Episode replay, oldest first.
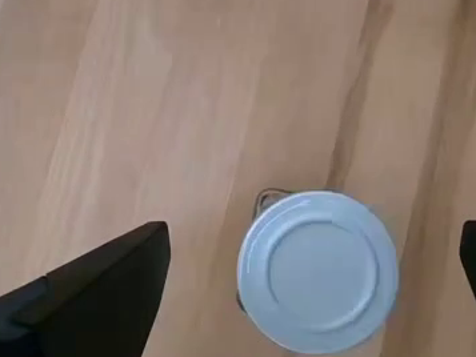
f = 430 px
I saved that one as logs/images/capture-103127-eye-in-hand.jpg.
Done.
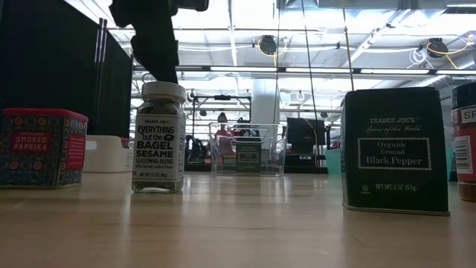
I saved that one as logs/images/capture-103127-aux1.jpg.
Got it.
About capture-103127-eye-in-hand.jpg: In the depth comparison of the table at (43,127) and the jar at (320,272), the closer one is the jar.
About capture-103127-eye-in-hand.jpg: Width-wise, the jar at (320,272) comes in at 4.4 cm.
